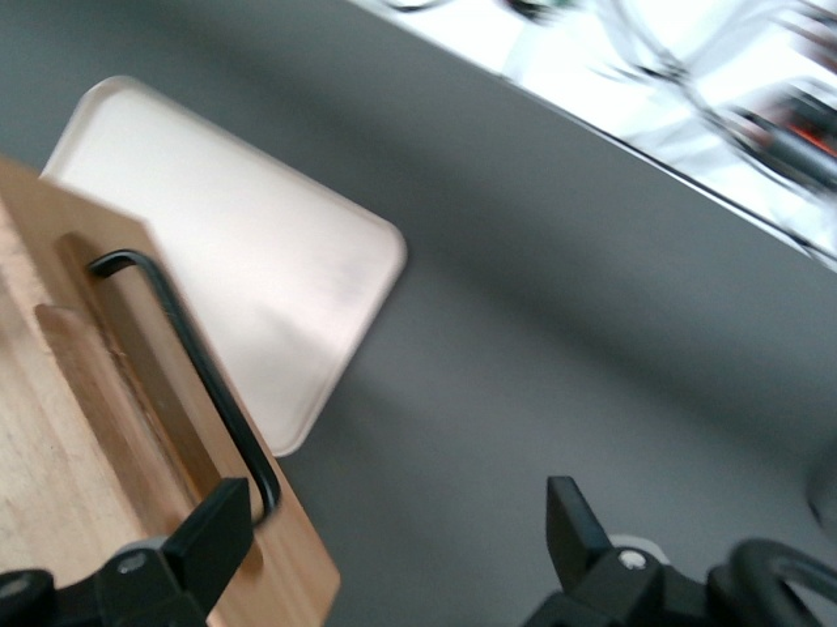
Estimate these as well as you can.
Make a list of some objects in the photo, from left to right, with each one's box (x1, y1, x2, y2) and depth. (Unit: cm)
1. wooden box: [0, 161, 339, 627], 17.5 cm
2. white plastic tray: [43, 78, 405, 456], 53.6 cm

